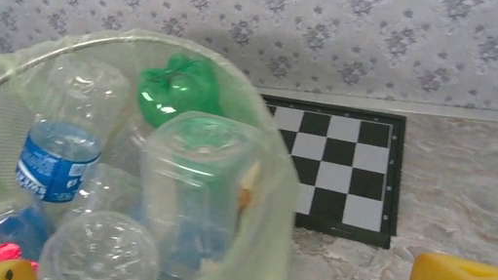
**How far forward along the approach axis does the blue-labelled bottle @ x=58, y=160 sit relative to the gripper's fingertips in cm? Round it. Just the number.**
20

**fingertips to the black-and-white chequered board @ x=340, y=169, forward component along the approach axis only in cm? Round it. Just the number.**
35

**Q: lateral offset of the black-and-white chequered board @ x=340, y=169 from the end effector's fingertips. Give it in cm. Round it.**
right: 16

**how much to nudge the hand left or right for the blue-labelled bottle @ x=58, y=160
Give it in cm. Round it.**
left: 13

